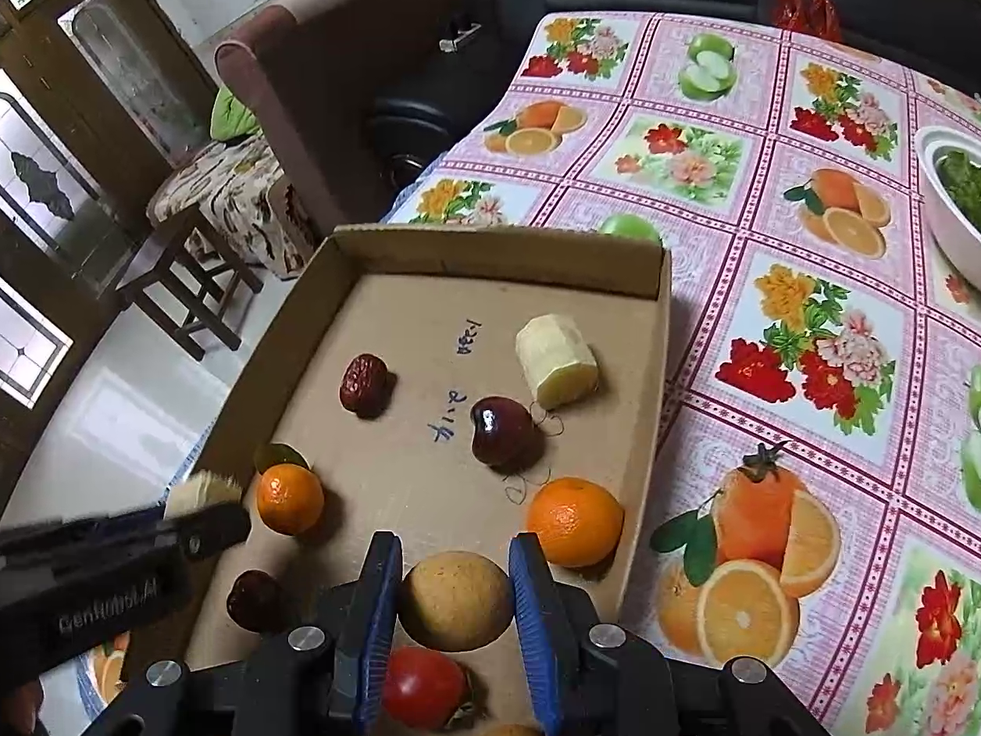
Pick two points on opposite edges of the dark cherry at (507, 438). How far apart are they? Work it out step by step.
Actual size: about 3.5 cm
Endpoints: (506, 398), (509, 474)
Apparent size = sqrt((509 - 506)^2 + (474 - 398)^2) = 76 px
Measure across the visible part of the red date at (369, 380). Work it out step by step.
Actual size: about 3.2 cm
Endpoints: (353, 414), (381, 358)
Apparent size = sqrt((381 - 353)^2 + (414 - 358)^2) = 63 px
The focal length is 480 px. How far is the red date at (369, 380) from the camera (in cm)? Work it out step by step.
Depth = focal length * actual size / apparent size = 480 * 3.2 / 63 = 24.4 cm
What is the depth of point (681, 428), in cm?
20.0
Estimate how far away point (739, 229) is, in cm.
23.5
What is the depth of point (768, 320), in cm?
20.6
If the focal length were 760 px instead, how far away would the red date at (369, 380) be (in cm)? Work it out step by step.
Depth = focal length * actual size / apparent size = 760 * 3.2 / 63 = 38.6 cm
